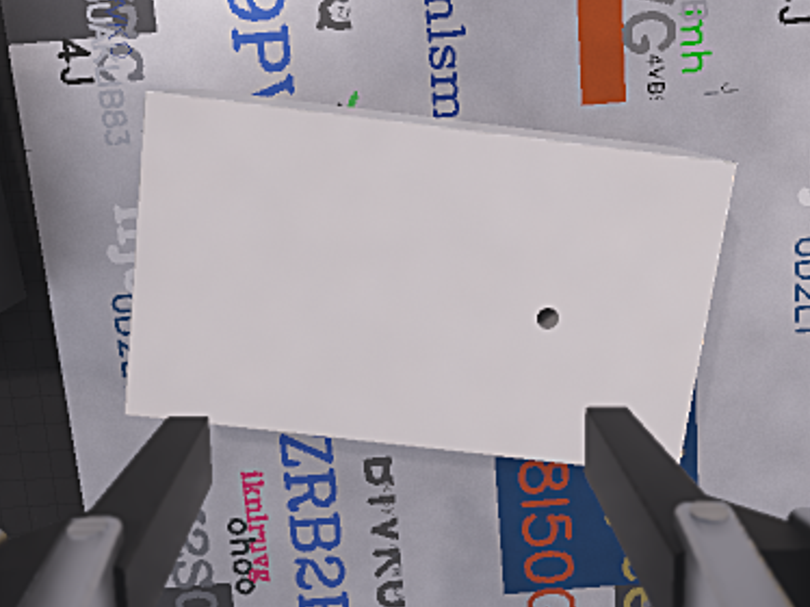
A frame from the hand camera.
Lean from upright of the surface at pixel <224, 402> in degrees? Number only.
90
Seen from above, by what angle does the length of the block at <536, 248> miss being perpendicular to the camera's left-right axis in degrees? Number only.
82
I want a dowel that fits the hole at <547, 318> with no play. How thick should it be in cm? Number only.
0.7
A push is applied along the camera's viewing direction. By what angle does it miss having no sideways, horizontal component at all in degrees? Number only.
15
